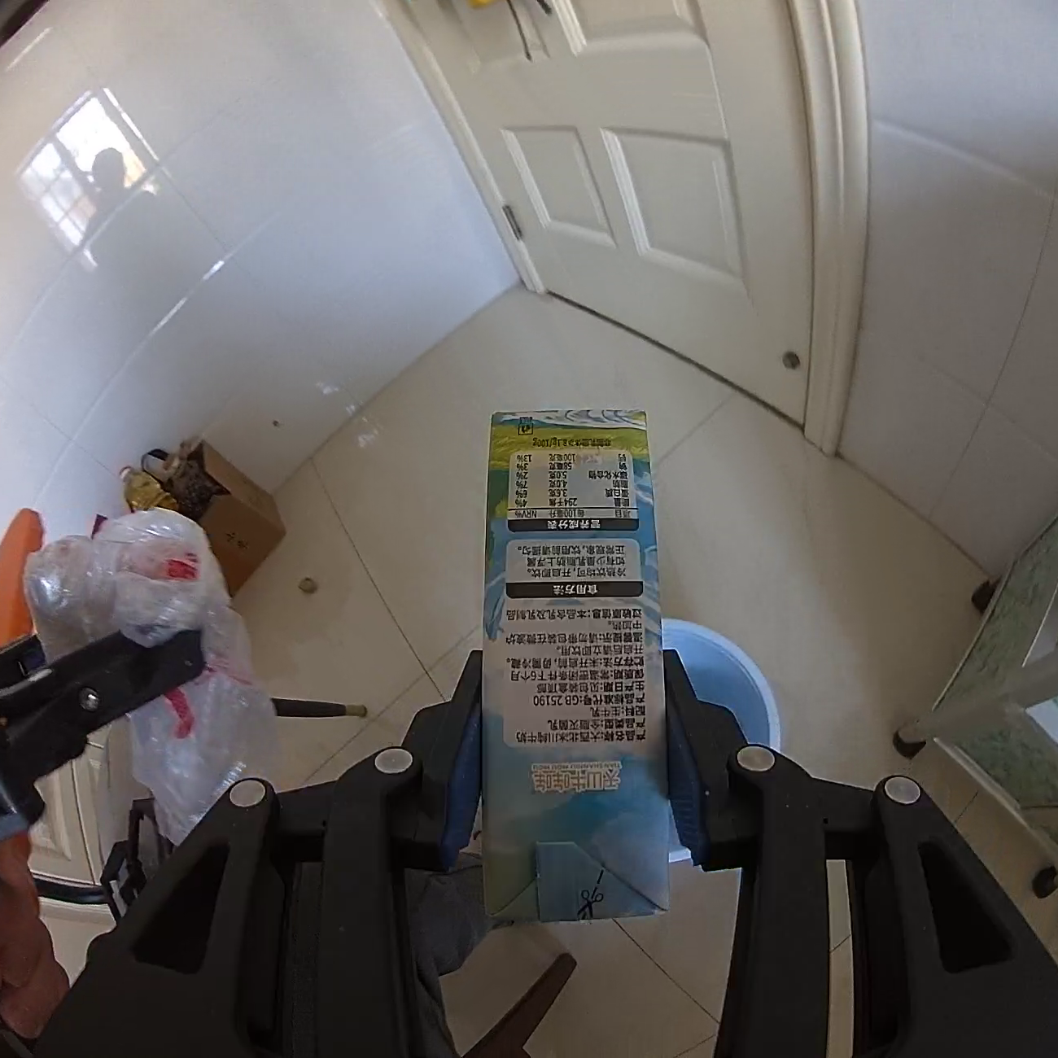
true width of the milk carton = 0.037 m
the milk carton distance from lens = 0.101 m
